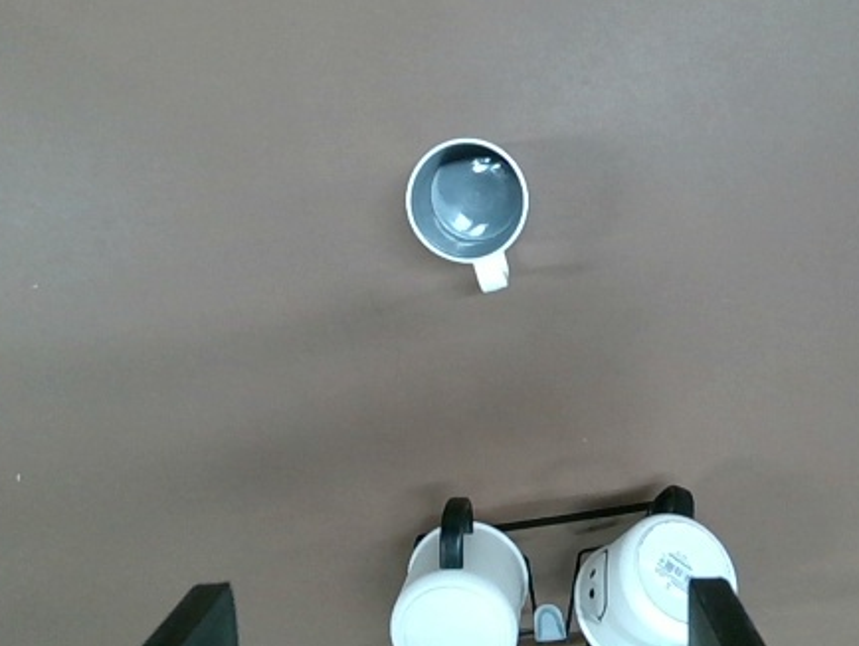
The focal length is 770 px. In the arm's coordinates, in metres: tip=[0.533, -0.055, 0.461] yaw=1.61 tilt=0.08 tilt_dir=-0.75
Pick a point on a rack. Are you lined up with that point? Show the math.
Rack: at (549, 629)
Going straight down, the gripper lands at: (526, 289)
Error right in the image ≈ 0.017 m
Error up in the image ≈ -0.218 m
Image right, in the arm's axes = (cos(yaw), sin(yaw)) = (cos(1.61), sin(1.61)) = (-0.039, 0.999)
Image up, in the arm's axes = (-sin(yaw), cos(yaw)) = (-0.999, -0.039)
Move = error right × image right + error up × image up = 0.017 × (-0.039, 0.999) + (-0.218) × (-0.999, -0.039) = (0.217, 0.025) m
Goal = tip + move = (0.533, -0.055) + (0.217, 0.025) = (0.750, -0.030) m
Length of the move = √(0.217² + 0.025²) = 0.218 m
Lined up (within 0.02 m)? 0.218 ≥ 0.02, so no
